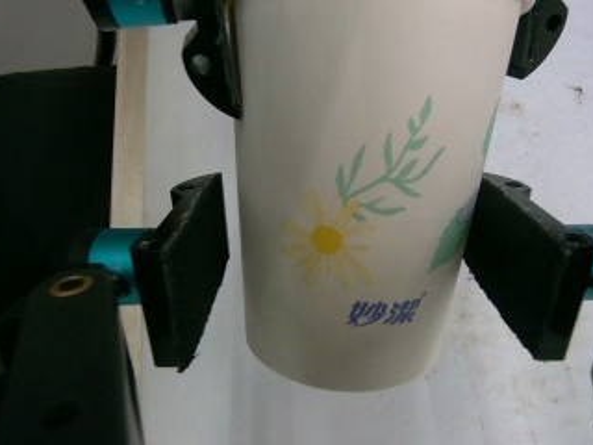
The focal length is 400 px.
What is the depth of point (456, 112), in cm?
6.3
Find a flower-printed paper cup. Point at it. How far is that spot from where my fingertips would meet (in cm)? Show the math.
Where the fingertips would meet: at (344, 245), depth ~ 11.2 cm
Flower-printed paper cup: at (375, 73), depth ~ 5.8 cm
Forward = object depth - fingertip depth = 5.8 - 11.2 = -5.4 cm
Right of the fingertips ~ 0.0 cm
Down from the fingertips ~ -2.8 cm
Total distance = sqrt(forward**2 + right**2 + down**2) = sqrt((-5.4)**2 + 0.0**2 + (-2.8)**2) = 6.1 cm
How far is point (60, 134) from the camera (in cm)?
27.6
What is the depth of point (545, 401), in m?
0.18
